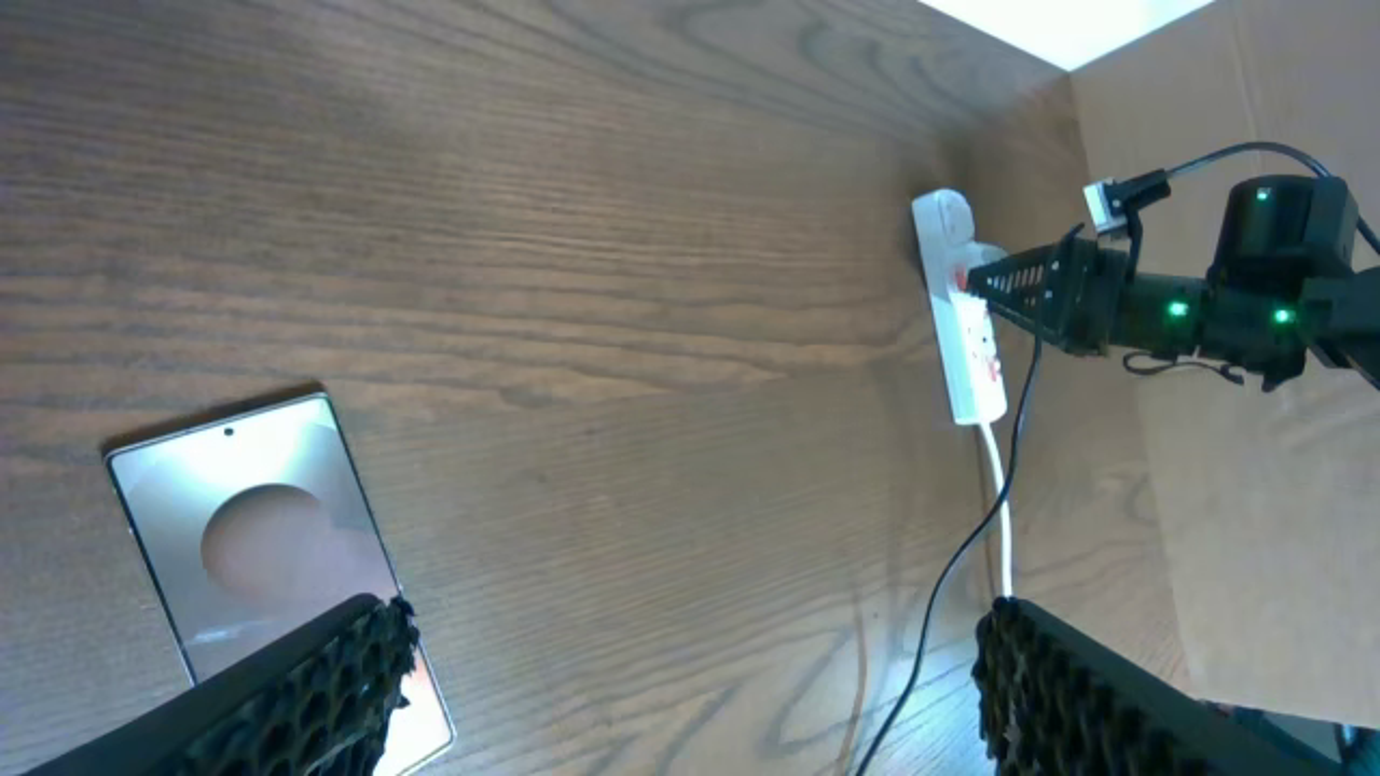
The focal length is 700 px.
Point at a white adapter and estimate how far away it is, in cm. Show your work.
Position in the image: (951, 255)
Opposite edges: (949, 190), (995, 418)
Apparent size = √((995 − 949)² + (418 − 190)²) = 233 px
Actual size ≈ 20.3 cm
Depth = focal length × actual size ÷ apparent size = 700 × 20.3 ÷ 233 = 61.0 cm
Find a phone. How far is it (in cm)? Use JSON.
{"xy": [242, 494], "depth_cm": 27.1}
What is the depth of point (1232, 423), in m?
0.825
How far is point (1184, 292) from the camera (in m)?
0.474
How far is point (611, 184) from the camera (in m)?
0.415
